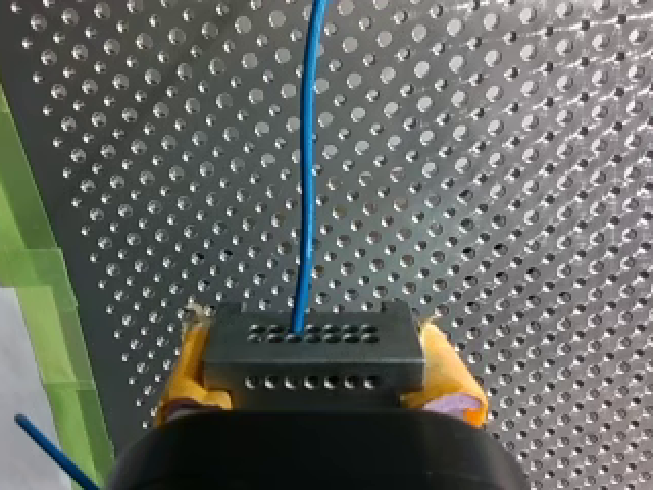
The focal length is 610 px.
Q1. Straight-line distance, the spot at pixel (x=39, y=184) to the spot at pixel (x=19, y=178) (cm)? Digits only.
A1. 1.3

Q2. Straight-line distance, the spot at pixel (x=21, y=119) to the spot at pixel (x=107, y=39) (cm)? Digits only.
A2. 7.7

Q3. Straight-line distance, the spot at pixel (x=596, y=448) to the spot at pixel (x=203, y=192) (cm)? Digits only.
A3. 34.3

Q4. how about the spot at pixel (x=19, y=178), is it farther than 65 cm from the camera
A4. Nope

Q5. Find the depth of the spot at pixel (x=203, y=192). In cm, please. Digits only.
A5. 39.7

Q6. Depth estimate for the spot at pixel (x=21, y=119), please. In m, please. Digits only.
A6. 0.382

